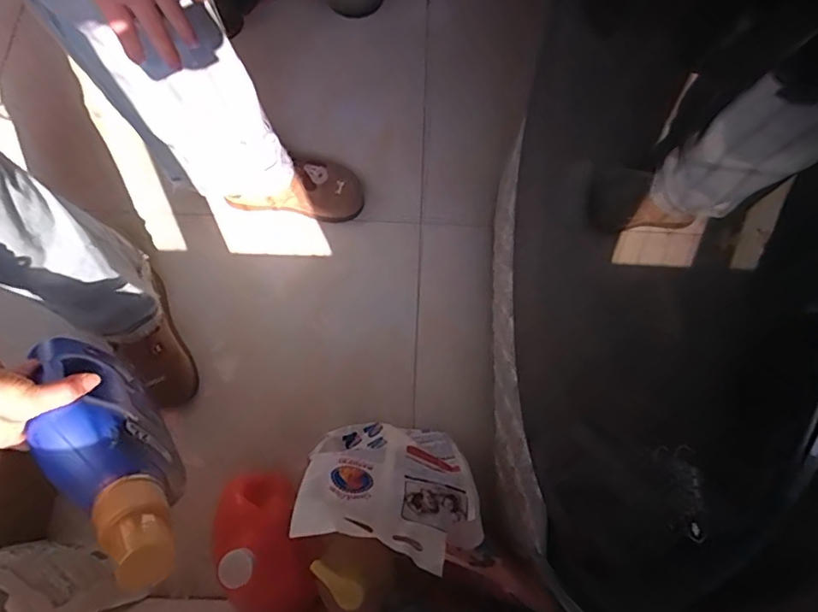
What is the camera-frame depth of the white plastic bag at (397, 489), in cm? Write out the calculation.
Opposite edges: (298, 489), (484, 538)
Physical size across the line of sight: about 23.2 cm
Apparent size = sqrt((484 - 298)^2 + (538 - 489)^2) = 192 px
Focal length: about 530 px
Distance = focal length * physical size / apparent size = 530 * 23.2 / 192 = 64.0 cm
